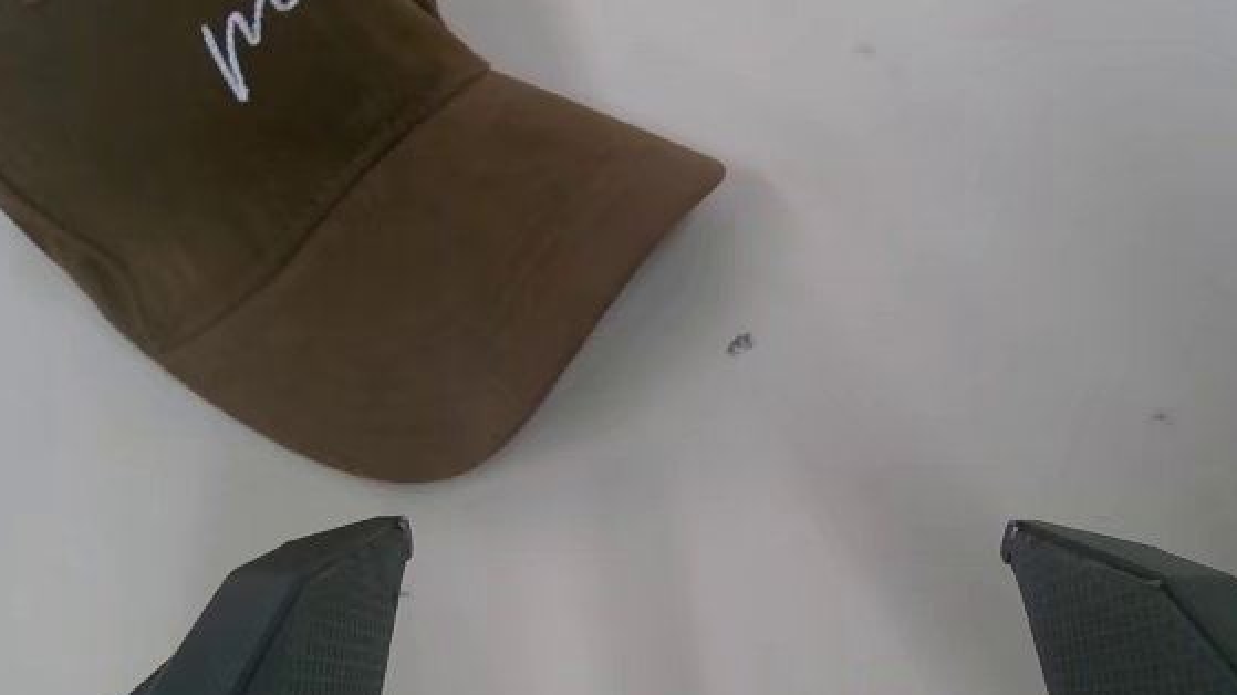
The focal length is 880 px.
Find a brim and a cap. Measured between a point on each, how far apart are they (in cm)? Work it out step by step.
Brim: pixel (423, 322), depth ≈ 22.4 cm
Cap: pixel (366, 235), depth ≈ 23.1 cm
Difference in the image plane ≈ 3.0 cm
Depth difference = 23.1 − 22.4 = 0.7 cm
Straight-line distance = √(difference in the image plane² + depth difference²) = √(3.0² + 0.7²) = 3.1 cm
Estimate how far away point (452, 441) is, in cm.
21.9
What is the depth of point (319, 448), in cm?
23.0
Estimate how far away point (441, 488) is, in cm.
22.1
